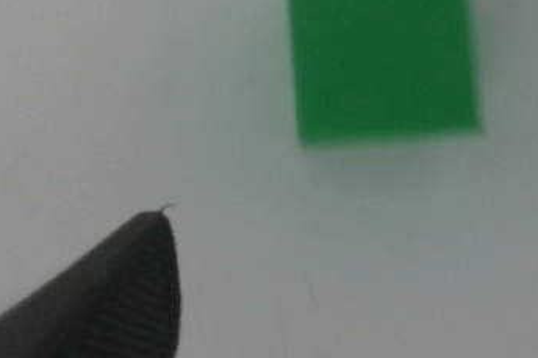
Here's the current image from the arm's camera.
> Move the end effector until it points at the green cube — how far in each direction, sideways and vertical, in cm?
Left: 0.2 cm / up: 1.8 cm.
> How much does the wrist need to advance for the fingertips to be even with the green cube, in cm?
8.8 cm.
